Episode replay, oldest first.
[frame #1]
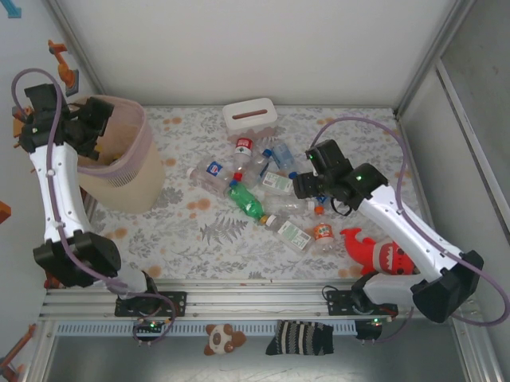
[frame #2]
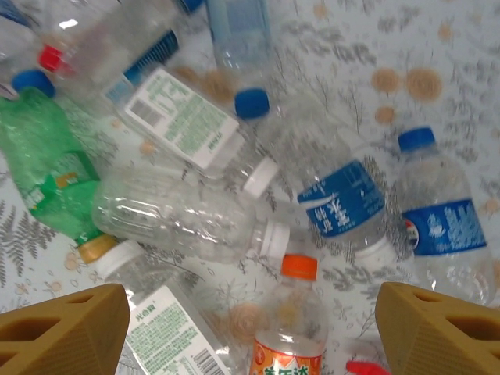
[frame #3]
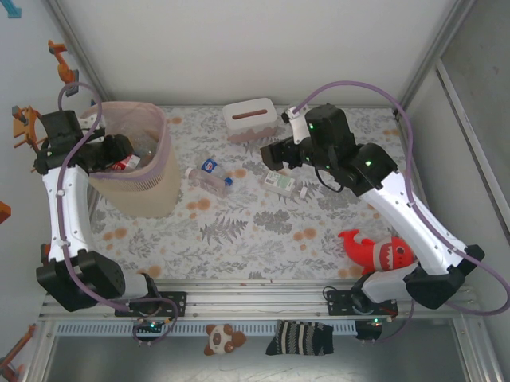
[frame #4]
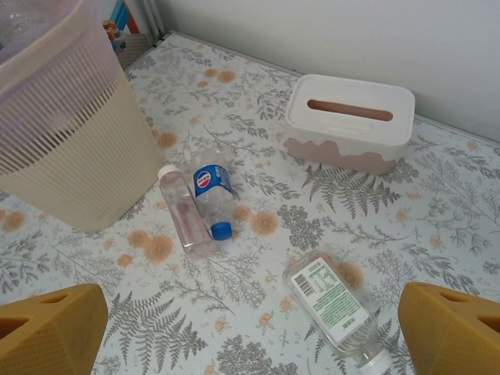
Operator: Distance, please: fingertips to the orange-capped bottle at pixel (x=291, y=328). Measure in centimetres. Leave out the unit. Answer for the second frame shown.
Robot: 18.5
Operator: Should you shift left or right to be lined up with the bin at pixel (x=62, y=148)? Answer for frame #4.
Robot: left
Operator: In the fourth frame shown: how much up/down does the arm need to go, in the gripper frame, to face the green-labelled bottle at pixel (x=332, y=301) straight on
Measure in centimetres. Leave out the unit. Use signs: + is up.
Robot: -22.7
